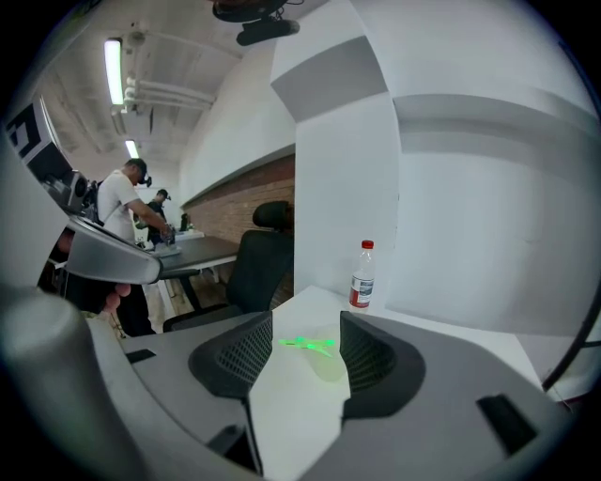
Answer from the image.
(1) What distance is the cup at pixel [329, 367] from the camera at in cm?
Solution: 22.3 centimeters
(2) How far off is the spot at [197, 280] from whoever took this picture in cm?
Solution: 199.9 centimeters
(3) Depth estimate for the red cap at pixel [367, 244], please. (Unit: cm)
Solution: 33.6 centimeters
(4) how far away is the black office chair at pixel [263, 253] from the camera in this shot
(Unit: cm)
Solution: 80.3 centimeters
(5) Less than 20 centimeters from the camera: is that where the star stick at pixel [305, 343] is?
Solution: No
